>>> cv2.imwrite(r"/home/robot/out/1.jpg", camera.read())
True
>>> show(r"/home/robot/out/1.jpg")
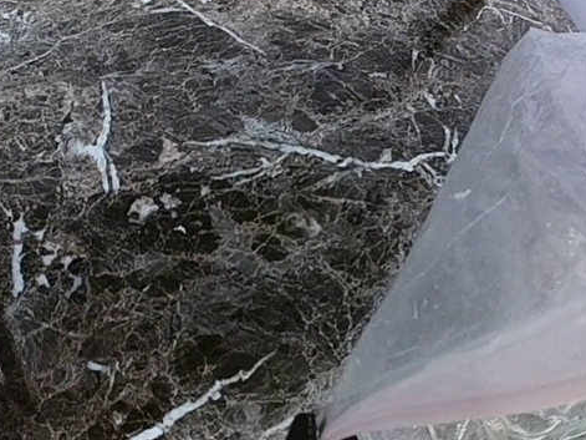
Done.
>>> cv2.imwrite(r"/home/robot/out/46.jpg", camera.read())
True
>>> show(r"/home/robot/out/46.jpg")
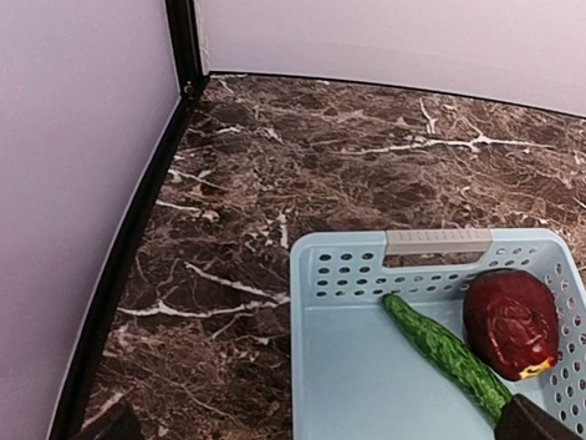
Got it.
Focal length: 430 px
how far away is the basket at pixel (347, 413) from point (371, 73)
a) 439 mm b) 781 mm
a) 439 mm

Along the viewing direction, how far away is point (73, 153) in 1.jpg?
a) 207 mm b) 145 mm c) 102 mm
a) 207 mm

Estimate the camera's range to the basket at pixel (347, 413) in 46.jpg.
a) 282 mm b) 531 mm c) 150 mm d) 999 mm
a) 282 mm

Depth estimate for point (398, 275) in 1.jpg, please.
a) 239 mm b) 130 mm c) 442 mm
a) 239 mm

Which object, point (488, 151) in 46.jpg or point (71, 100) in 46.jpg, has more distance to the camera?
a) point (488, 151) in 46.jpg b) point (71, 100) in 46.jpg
a) point (488, 151) in 46.jpg

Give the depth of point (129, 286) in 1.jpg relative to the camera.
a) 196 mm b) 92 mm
a) 196 mm

